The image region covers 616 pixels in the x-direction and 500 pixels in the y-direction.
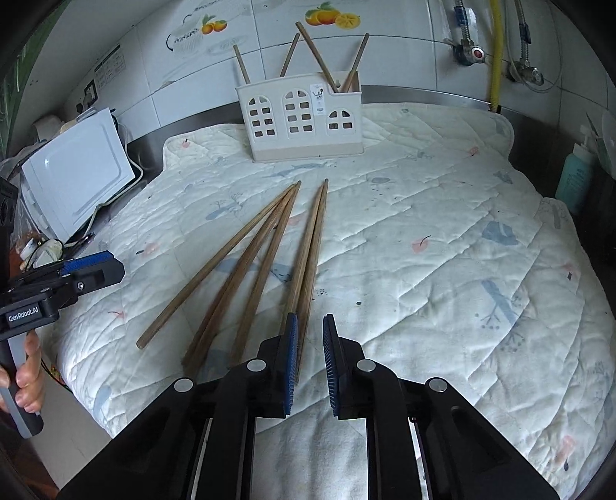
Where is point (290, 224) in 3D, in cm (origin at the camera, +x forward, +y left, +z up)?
(23.0, 1.6, 3.6)

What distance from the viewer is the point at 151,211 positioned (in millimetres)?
324

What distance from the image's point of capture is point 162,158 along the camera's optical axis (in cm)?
53.5

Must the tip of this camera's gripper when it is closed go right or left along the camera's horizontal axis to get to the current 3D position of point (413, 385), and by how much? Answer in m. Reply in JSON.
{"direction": "right", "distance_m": 0.036}

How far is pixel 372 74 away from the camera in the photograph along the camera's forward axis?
32.3cm

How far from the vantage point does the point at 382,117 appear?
35.2 cm

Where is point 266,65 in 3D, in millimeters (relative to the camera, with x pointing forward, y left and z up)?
(346, 81, 388)

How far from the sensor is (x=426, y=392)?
0.062 m

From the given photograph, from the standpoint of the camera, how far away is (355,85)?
0.293 meters

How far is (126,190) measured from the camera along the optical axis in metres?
0.502

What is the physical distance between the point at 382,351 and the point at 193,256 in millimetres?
192

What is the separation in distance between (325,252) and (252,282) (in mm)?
64

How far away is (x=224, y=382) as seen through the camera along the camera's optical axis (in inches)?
2.68

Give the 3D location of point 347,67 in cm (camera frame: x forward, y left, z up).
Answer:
(32.5, -7.3, 35.9)

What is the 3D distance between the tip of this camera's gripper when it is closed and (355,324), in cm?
3.3

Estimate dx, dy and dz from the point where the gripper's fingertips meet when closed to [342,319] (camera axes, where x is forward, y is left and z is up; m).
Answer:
(0.018, -0.021, -0.001)

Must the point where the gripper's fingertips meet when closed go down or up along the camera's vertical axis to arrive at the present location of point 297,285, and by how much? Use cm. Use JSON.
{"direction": "up", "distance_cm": 1.9}

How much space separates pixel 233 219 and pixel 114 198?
0.508 m

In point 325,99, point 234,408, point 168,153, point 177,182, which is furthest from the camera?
point 168,153

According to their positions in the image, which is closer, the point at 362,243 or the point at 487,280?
the point at 487,280

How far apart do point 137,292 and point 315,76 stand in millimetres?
355

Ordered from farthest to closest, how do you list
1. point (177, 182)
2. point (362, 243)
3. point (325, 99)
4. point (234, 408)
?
point (177, 182) > point (325, 99) > point (362, 243) > point (234, 408)

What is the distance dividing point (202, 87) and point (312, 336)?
1.845 feet

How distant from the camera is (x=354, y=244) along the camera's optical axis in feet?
0.649

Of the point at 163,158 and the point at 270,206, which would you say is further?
the point at 163,158

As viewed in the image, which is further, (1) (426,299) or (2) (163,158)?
(2) (163,158)

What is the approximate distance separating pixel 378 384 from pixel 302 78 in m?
0.365
